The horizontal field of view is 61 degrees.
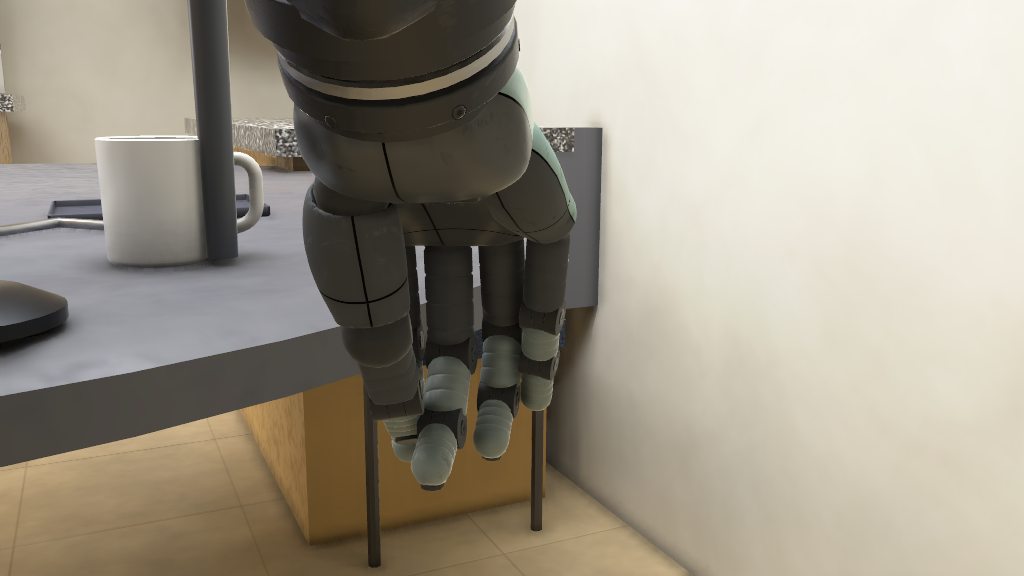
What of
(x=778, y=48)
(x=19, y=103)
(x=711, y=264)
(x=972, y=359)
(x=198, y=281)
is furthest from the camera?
(x=19, y=103)

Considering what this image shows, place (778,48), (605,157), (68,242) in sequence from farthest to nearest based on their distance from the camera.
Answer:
(605,157) > (778,48) > (68,242)

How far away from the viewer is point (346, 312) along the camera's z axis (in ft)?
0.858

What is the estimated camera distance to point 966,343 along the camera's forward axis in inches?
44.35

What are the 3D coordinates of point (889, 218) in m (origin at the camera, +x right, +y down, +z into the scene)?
(0.525, -0.097, 1.219)

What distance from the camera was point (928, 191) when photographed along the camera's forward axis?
3.803 feet

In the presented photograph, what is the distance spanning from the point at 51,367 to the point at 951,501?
111.9 cm

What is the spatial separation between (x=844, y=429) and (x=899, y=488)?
119 mm

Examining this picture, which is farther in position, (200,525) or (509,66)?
(200,525)

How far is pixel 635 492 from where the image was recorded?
1.876 meters

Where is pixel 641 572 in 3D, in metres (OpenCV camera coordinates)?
(0.254, 0.557, 1.719)

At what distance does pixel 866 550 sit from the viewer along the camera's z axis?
1.306 metres

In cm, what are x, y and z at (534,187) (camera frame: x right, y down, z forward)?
(0.6, -2.8, 24.8)

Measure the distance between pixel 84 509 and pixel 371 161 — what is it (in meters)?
2.051

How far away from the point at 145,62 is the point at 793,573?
3.146 metres

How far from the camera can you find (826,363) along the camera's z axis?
4.423ft

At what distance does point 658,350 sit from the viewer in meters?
1.755

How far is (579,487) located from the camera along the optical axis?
6.896 feet

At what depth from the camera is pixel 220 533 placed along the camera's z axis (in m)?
1.864

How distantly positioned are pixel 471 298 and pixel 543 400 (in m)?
0.048

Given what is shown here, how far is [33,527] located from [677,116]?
1.596 meters

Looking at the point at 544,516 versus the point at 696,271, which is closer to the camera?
the point at 696,271

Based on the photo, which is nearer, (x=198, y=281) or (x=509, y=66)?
(x=509, y=66)
